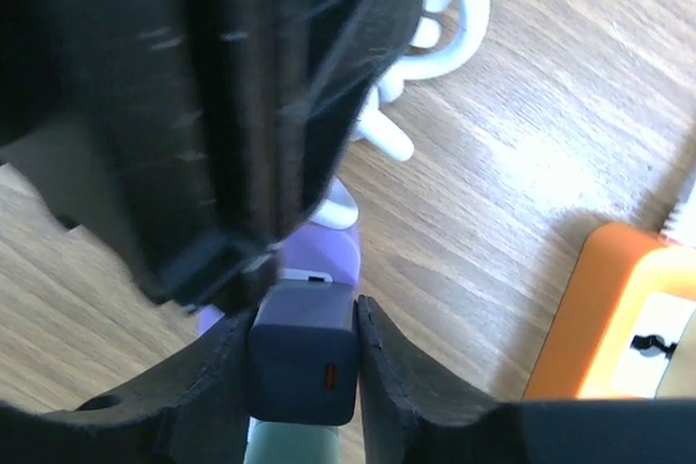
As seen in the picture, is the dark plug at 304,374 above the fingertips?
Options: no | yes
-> no
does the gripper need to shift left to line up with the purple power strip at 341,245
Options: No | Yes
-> No
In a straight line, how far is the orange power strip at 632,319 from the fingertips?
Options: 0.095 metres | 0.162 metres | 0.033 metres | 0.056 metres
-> 0.095 metres
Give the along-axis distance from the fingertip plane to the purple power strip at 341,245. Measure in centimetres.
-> 1.6 centimetres
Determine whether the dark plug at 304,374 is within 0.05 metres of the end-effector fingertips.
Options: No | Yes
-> Yes
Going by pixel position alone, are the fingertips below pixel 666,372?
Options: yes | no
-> no
